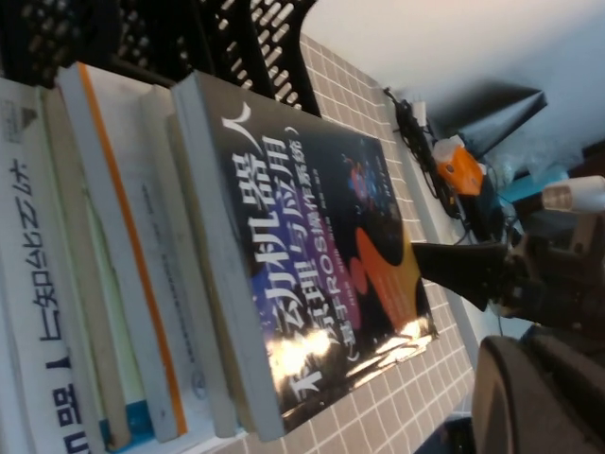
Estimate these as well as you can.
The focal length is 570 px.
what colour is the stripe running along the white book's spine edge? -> The stripe is orange.
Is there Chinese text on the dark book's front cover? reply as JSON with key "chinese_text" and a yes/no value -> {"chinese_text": "yes"}
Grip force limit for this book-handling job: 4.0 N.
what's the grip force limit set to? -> 4.0 N
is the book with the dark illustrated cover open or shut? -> It's shut.
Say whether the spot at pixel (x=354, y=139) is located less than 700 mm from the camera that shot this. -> Yes
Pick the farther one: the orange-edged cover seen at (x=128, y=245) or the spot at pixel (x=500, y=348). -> orange-edged cover seen at (x=128, y=245)
